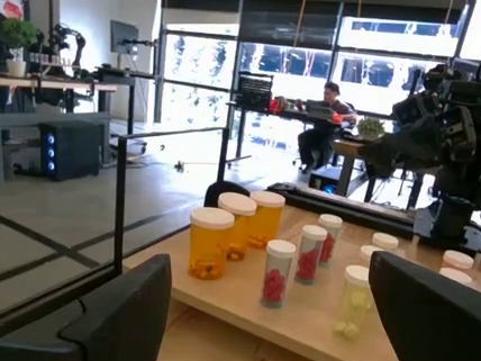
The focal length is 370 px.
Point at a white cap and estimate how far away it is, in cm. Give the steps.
Location: (235, 201)
Edge pixels: (218, 199), (255, 208)
Span in the image = sqrt((255 - 218)**2 + (208 - 199)**2) = 38 px
True span ~ 4.5 cm
Depth = focal length * true span / span in the image = 370 * 4.5 / 38 = 43.8 cm
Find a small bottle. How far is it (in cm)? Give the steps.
Location: (315, 232)
Edge pixels: (304, 284), (315, 226)
Span in the image = sqrt((315 - 304)**2 + (284 - 226)**2) = 59 px
True span ~ 6.1 cm
Depth = focal length * true span / span in the image = 370 * 6.1 / 59 = 38.3 cm
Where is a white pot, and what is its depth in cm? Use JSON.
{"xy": [15, 65], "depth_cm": 225.5}
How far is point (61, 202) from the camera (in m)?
2.376
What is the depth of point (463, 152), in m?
0.534
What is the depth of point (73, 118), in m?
2.868
